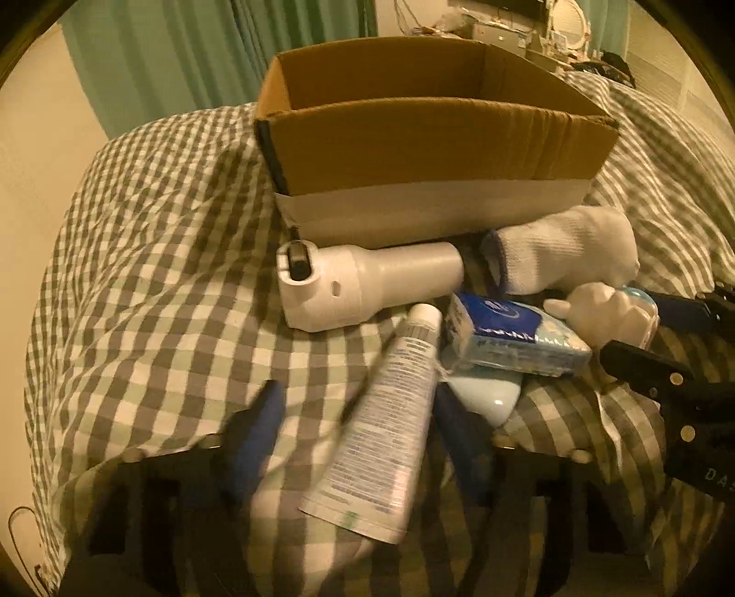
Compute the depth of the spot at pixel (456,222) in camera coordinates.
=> 14.9 centimetres, roughly.
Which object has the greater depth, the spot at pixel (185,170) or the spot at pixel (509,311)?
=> The more distant is the spot at pixel (185,170).
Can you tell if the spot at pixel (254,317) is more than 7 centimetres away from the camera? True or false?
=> true
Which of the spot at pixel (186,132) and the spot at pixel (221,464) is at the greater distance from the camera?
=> Probably the spot at pixel (186,132).
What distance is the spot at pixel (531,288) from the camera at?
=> The camera is 13.8 centimetres from the spot at pixel (531,288).
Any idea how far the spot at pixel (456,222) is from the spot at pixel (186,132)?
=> Approximately 36.5 centimetres.
